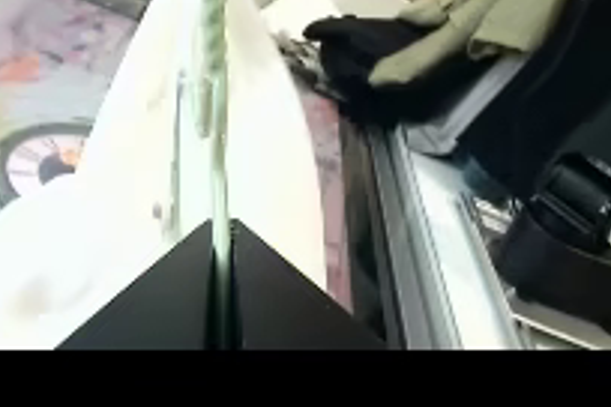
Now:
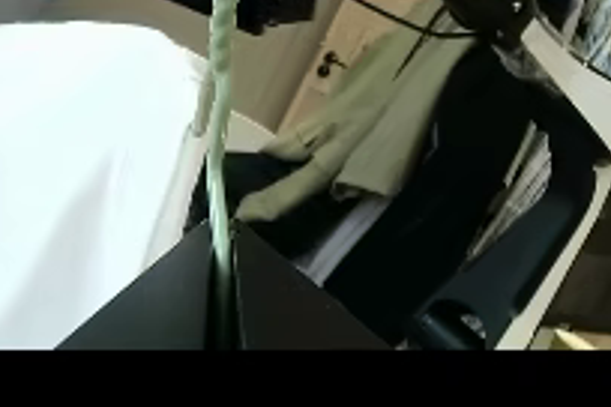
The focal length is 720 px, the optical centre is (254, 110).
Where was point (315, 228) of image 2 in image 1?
[452, 89]
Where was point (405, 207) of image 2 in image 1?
[545, 64]
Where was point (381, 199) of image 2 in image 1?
[521, 54]
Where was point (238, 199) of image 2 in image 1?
[372, 62]
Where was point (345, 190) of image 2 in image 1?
[483, 47]
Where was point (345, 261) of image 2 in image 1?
[481, 119]
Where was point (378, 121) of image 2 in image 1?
out of view
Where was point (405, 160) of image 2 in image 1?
[547, 15]
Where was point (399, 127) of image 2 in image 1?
out of view
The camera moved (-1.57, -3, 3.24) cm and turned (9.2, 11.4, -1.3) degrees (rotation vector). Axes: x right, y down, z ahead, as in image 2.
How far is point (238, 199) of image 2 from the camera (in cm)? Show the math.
Match in image 1: (372, 62)
Lens distortion: small
Corrected for the turn = (372, 62) rotated by (-9.2, -11.4, 1.3) degrees = (227, 179)
Disparity in y = 179 - 199 = -20 px
Pixels from centre = 179 - 110 = 69 px
Depth = (focal length * move down - pixels from centre * move ahead) / disparity = (720 * (-3) - 69 * 3.24) / (-20) = (-2160 - 223.56) / (-20) = -2383.56 / (-20) = 119.2 cm
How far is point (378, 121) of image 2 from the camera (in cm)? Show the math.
Match in image 1: out of view, so can't triangulate
Depth ~ 107.7 cm
